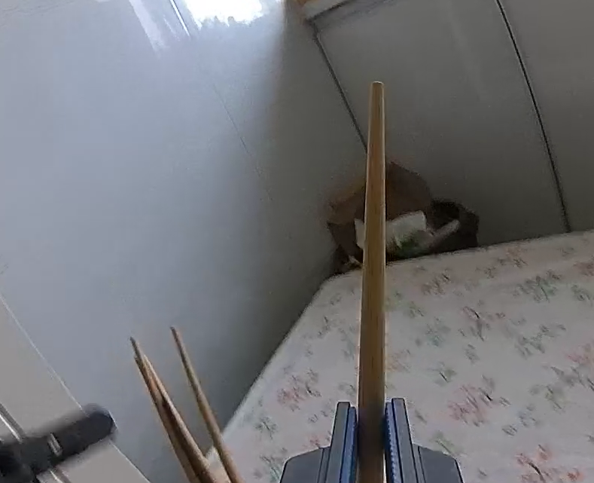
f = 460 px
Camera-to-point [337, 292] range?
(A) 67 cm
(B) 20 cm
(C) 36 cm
(A)
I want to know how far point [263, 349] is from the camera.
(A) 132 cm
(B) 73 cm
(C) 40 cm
(B)
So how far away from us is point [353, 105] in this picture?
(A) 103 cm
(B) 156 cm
(A)
